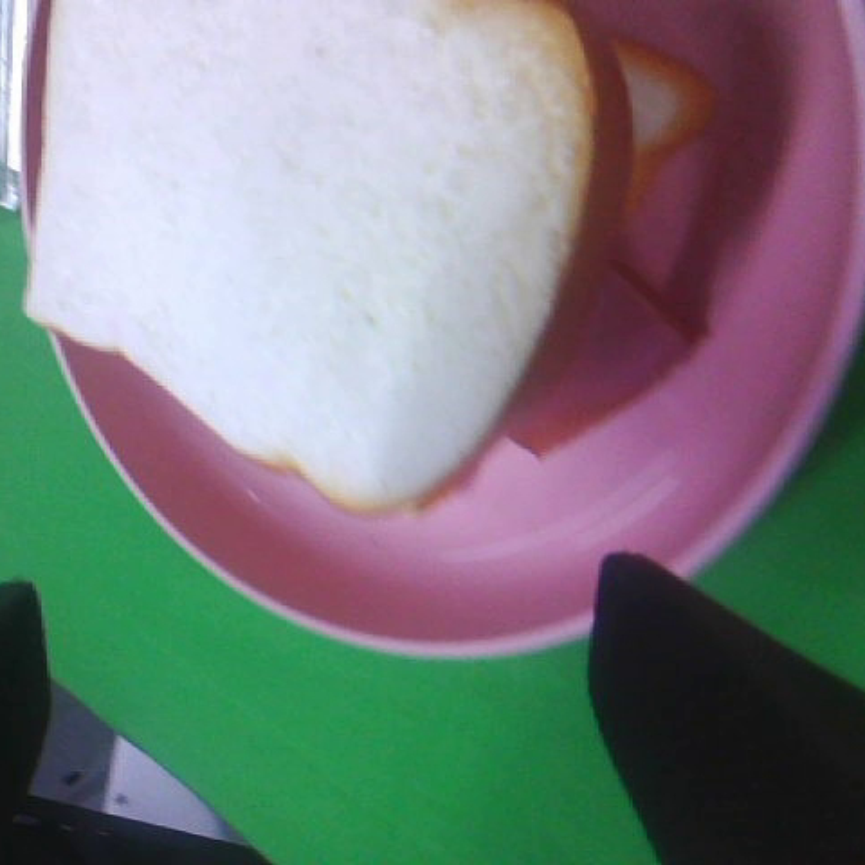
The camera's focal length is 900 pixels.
1. Would the gripper have to move left or right to meet the plate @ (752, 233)? Tell me briefly.
Right, that's it.
2. in my own camera frame should I move up or down so I'm pointing straight at the plate
Tell me briefly.
Up, toward the plate.
3. what in-plane offset gets the end effector aligned with the bread @ (330, 215) in the wrist cam view
Answer in a sentence.
Jog 6 mm right and 46 mm up.
